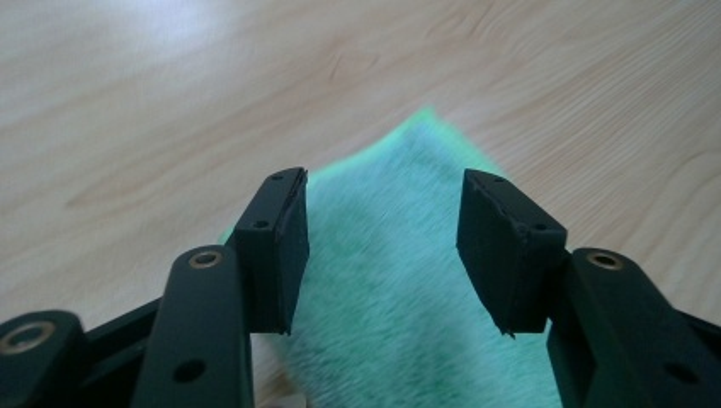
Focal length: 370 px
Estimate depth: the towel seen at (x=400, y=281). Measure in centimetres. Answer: That's 14.2 cm.
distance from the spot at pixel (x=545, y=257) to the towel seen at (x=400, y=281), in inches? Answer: Around 2.8 in.
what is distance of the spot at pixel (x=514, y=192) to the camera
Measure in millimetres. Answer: 94 mm or so.
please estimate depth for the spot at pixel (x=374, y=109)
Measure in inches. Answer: About 7.3 in.
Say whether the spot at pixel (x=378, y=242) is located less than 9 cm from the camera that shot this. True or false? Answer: false
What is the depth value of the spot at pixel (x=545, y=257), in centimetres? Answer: Estimated at 7.7 cm.
